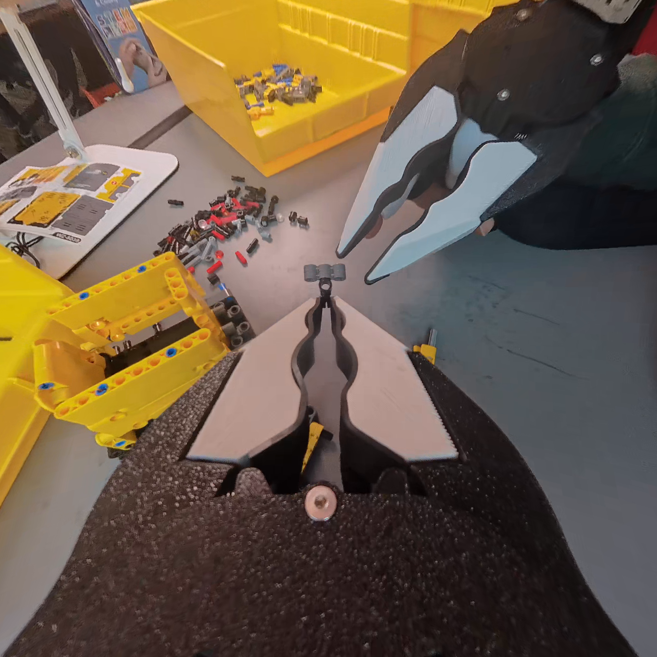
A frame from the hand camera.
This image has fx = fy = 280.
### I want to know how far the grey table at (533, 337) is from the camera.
Roughly 198 mm.

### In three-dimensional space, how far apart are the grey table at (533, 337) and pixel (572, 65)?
Somewhere around 152 mm.

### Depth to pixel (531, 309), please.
I'd estimate 210 mm.

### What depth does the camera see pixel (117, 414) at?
135 mm, roughly.

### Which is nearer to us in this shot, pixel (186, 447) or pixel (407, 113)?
Pixel (186, 447) is in front.

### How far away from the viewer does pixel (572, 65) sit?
About 135 mm.

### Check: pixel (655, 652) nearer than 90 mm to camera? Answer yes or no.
No.

